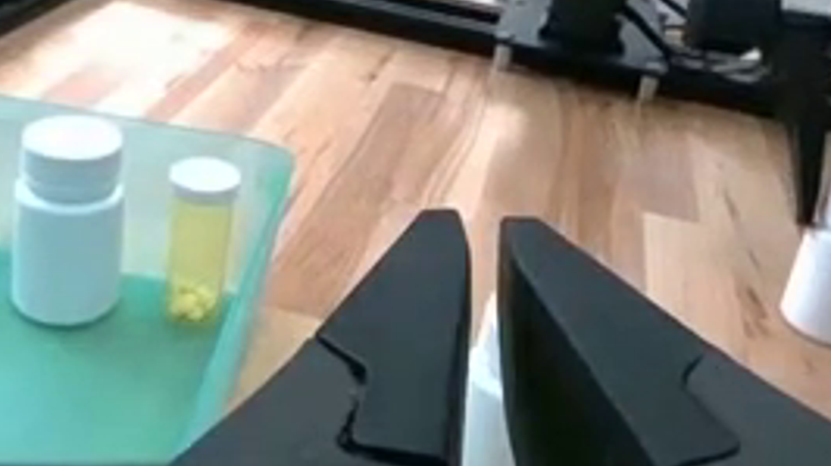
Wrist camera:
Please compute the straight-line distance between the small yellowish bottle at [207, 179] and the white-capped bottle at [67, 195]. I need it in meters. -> 0.051 m
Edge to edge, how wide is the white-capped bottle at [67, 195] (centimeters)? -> 3.8 cm
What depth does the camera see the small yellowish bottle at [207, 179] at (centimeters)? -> 38.0 cm
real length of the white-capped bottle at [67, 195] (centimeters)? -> 7.9 cm
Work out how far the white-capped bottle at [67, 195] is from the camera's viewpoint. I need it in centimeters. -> 36.5 cm
